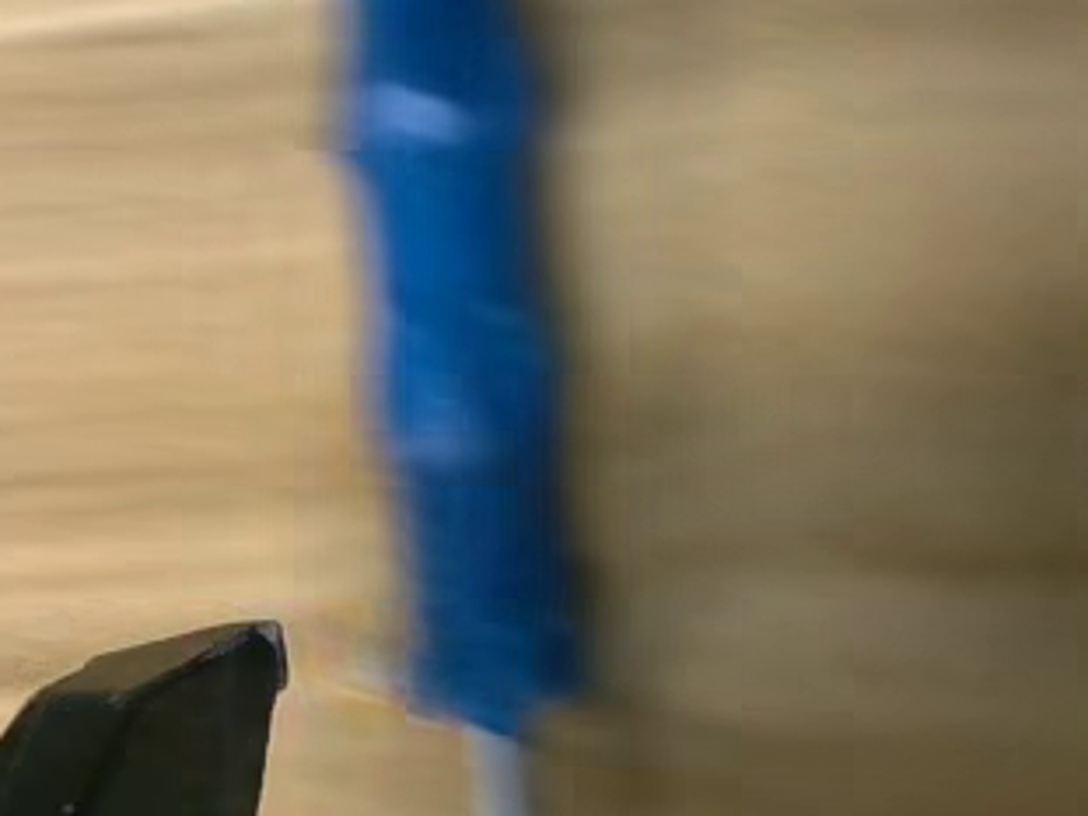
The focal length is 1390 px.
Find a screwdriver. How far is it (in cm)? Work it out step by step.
Position in the image: (439, 85)
Endpoints: (400, 543), (560, 531)
Apparent size = sqrt((560 - 400)^2 + (543 - 531)^2) = 160 px
Actual size ≈ 1.6 cm
Depth = focal length * actual size / apparent size = 1390 * 1.6 / 160 = 13.9 cm
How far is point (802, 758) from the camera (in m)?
0.133
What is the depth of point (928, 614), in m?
0.134
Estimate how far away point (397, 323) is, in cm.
13.8
